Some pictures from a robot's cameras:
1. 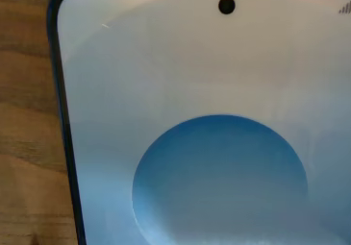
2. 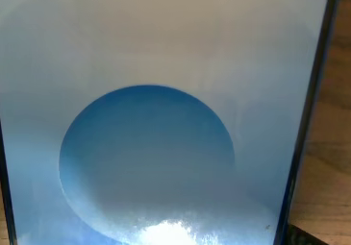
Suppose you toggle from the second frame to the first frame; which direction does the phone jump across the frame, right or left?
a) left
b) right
b
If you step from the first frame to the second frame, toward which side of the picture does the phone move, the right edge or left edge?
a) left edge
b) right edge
a
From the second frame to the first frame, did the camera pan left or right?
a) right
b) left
b
